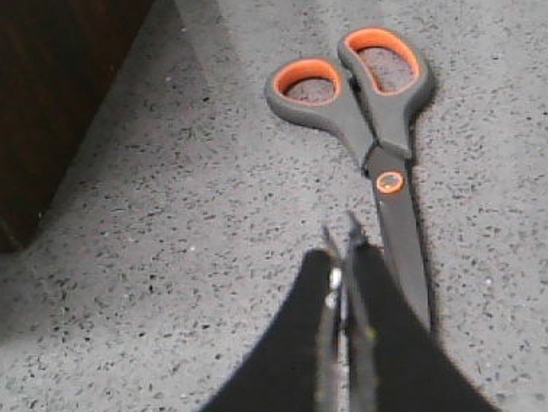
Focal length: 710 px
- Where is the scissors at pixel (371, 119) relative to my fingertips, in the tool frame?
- 1.5 centimeters to the right, 4.5 centimeters down, 19.3 centimeters forward
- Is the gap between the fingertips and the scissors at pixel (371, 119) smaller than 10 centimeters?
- nope
